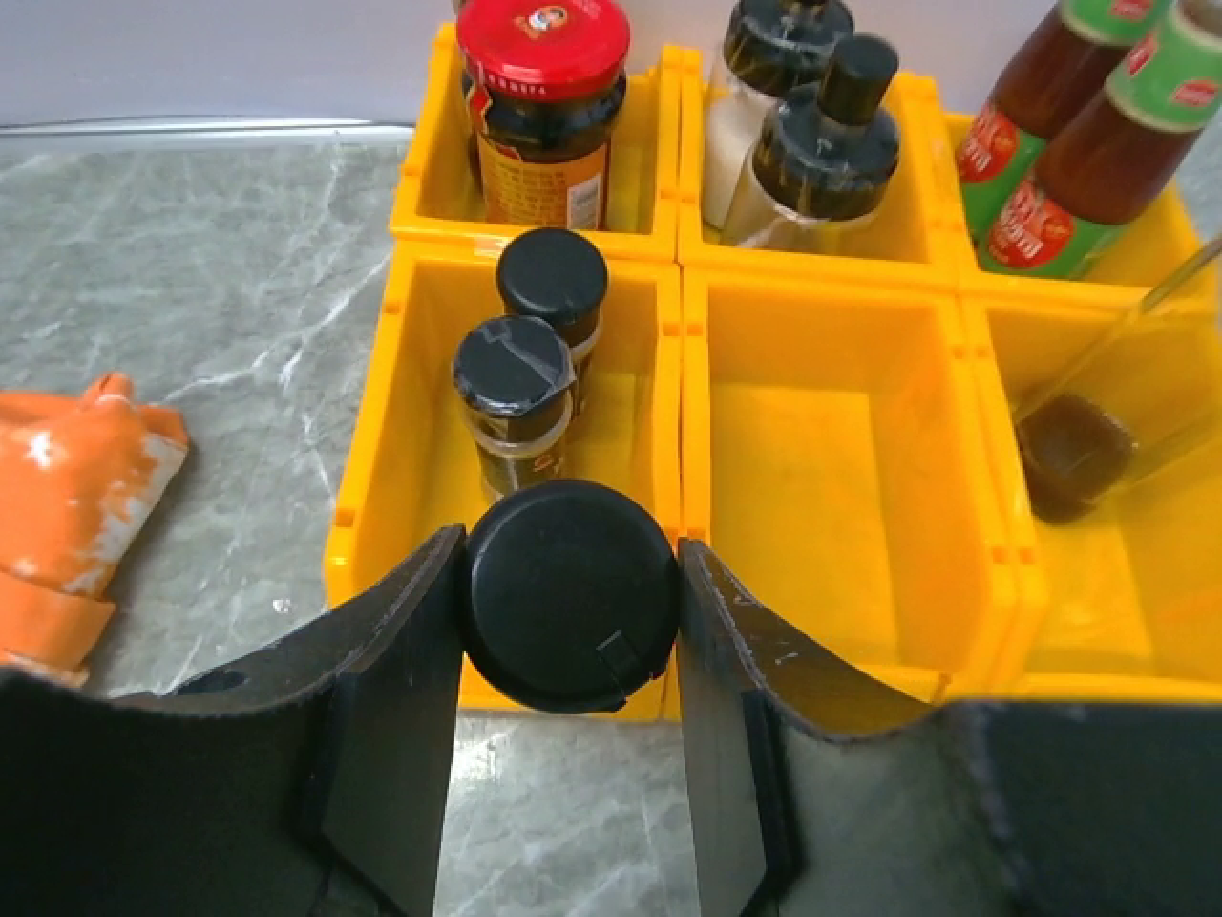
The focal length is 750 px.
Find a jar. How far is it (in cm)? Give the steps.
Position in the image: (545, 62)
Edges: (470, 114), (617, 114)
Apparent size = 617 - 470 = 147 px
Actual size ≈ 5.7 cm
Depth = focal length × actual size / apparent size = 750 × 5.7 / 147 = 29.1 cm
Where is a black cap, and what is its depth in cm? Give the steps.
Position in the image: (575, 572)
Edges: (570, 482), (570, 711)
Apparent size = 711 - 482 = 229 px
Actual size ≈ 3.9 cm
Depth = focal length × actual size / apparent size = 750 × 3.9 / 229 = 12.8 cm
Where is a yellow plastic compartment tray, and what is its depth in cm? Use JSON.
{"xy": [409, 486], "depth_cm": 31.9}
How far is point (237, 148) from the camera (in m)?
0.426
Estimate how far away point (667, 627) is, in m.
0.130
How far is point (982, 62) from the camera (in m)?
0.450
